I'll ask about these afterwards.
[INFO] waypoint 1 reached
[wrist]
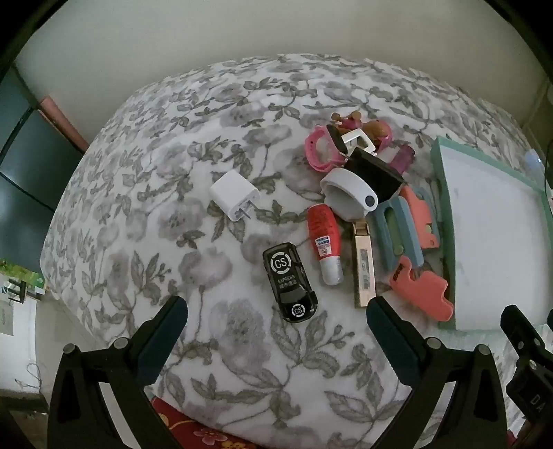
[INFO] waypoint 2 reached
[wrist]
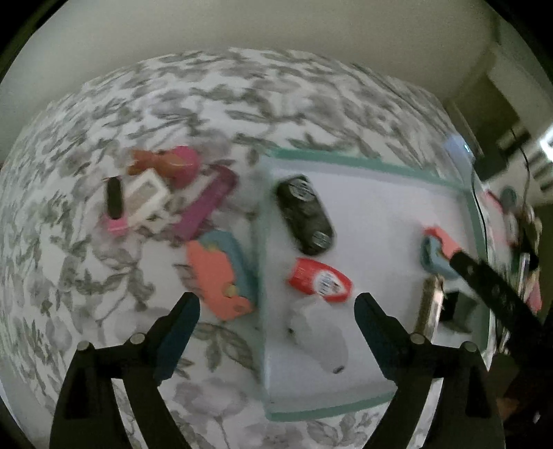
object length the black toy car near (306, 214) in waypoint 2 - 6.8 cm
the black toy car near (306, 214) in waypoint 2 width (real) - 3.4 cm
